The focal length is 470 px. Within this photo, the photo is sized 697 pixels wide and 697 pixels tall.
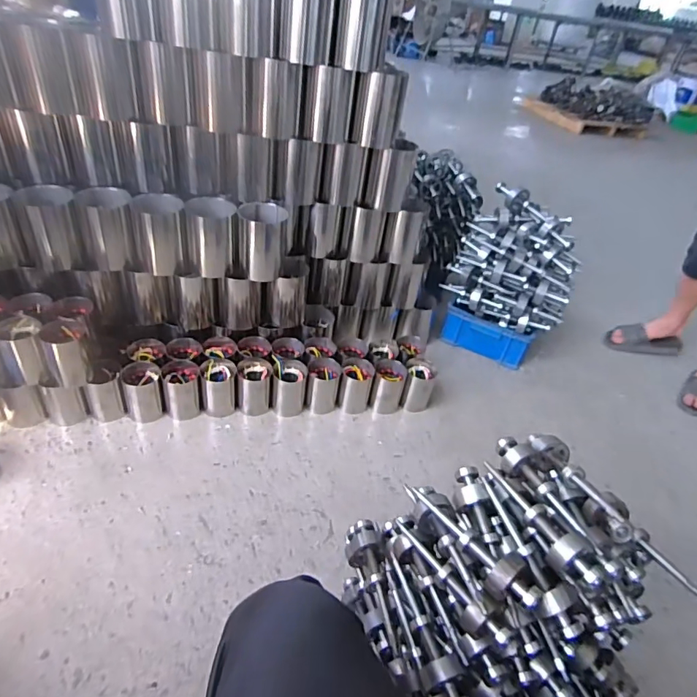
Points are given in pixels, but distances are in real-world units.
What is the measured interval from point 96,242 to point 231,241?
311 millimetres

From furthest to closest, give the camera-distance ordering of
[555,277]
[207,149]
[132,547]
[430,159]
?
[430,159]
[555,277]
[207,149]
[132,547]

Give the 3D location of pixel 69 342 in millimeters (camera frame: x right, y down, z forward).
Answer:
(-611, -14, 1036)

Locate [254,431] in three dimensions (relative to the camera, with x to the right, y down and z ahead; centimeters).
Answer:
(-24.2, 21.3, 121.6)

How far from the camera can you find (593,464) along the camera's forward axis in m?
1.253

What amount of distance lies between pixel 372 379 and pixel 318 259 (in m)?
0.381

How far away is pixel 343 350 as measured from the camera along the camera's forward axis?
1.326 m

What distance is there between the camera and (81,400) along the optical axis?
1120 millimetres

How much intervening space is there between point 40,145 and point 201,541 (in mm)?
934

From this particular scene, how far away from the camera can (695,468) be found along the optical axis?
1293 millimetres

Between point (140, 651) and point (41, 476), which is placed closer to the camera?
point (140, 651)

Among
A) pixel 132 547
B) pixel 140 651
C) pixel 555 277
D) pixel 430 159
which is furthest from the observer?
pixel 430 159

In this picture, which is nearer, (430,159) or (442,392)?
(442,392)

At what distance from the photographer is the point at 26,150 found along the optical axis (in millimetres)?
1049

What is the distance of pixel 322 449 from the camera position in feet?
3.935

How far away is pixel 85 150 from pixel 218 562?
953 millimetres

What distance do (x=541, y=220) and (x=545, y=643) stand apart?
1.140m

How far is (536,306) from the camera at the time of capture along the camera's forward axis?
4.631ft

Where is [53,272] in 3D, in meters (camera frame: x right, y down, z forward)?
(-0.693, -0.179, 1.110)

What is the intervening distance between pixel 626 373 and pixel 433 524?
120.6 centimetres

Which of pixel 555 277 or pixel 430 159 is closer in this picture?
pixel 555 277

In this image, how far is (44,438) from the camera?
3.592 ft

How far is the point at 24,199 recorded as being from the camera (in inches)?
41.42
